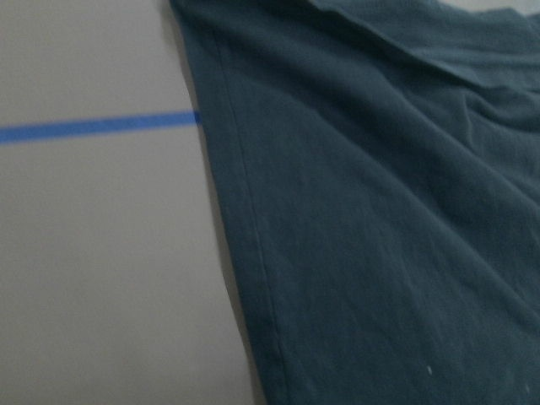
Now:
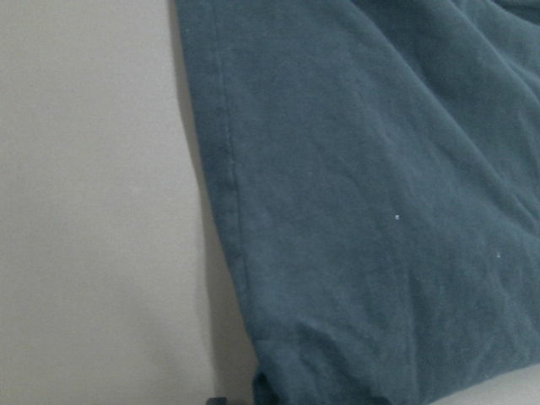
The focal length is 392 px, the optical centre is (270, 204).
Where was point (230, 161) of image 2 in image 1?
[275, 334]
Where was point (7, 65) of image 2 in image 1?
[77, 272]
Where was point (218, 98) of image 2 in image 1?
[259, 271]
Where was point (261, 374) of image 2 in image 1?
out of view
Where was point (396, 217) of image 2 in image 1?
[429, 370]
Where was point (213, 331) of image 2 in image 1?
out of view
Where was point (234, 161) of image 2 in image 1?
[278, 334]
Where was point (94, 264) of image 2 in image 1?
out of view
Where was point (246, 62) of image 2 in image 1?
[281, 231]
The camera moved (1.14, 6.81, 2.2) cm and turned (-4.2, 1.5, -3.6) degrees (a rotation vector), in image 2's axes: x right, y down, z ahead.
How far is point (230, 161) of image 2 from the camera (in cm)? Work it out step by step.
Same point in image 1: (275, 334)
Lens distortion: small
Corrected for the turn = (275, 334) rotated by (4.2, -1.5, 3.6) degrees = (258, 303)
Shift in y = 303 − 161 = 142 px
Pixels from centre = 303 − 204 = 99 px
Depth = (focal length × move down − pixels from centre × move ahead) / shift = (392 × 6.81 − 99 × 2.2) / 142 = (2669.52 − 217.8) / 142 = 2451.72 / 142 = 17.3 cm
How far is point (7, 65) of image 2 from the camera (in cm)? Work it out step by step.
Same point in image 1: (77, 272)
Lens distortion: small
Corrected for the turn = (77, 272) rotated by (4.2, -1.5, 3.6) degrees = (63, 231)
Shift in y = 231 − 65 = 166 px
Pixels from centre = 231 − 204 = 27 px
Depth = (focal length × move down − pixels from centre × move ahead) / shift = (392 × 6.81 − 27 × 2.2) / 166 = (2669.52 − 59.4) / 166 = 2610.12 / 166 = 15.7 cm
